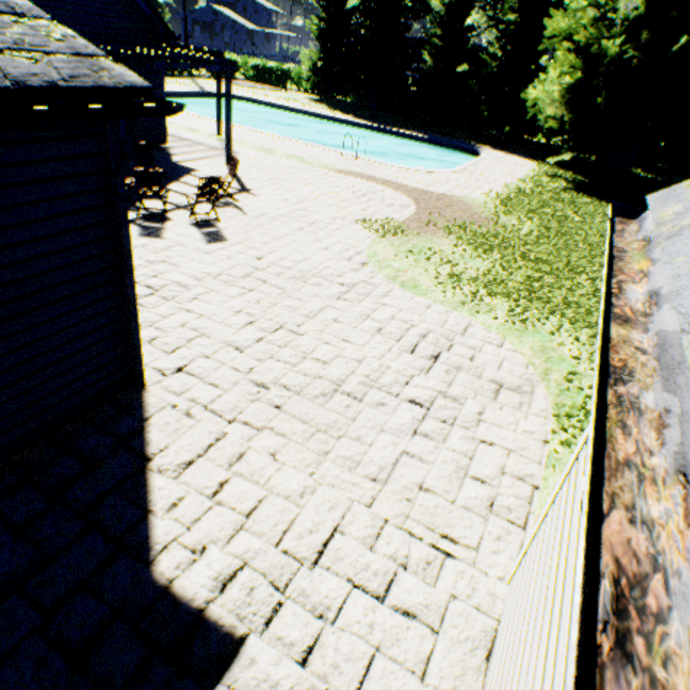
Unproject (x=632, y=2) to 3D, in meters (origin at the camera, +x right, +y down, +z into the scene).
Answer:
(11.76, -14.04, 17.98)

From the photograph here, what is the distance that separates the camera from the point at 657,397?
4.75ft

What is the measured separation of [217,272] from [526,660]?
25.5 feet

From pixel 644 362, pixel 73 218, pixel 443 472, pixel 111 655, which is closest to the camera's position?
pixel 644 362

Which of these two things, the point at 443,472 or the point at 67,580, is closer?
the point at 67,580

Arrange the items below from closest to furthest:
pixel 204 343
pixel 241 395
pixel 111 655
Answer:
pixel 111 655
pixel 241 395
pixel 204 343

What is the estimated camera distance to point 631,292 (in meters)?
2.19

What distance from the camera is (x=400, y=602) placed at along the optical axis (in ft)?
13.7

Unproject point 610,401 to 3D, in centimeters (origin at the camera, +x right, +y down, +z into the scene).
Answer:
(81, 17, 142)

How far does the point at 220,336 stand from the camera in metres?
7.15

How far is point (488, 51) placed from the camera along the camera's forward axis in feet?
98.7

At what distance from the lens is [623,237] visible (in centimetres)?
299

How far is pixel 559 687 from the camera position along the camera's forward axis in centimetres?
211

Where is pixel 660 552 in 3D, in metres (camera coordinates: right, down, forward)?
(0.66, 0.43, 0.99)

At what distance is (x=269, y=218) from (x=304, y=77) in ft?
103

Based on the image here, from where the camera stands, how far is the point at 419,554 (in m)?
4.58

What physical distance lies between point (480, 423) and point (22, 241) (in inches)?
216

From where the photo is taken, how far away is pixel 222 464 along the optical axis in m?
5.15

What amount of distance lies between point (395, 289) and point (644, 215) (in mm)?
6159

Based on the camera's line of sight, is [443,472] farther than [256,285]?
No

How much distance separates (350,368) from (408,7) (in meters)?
36.3

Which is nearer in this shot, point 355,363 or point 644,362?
point 644,362

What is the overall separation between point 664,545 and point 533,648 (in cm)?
223
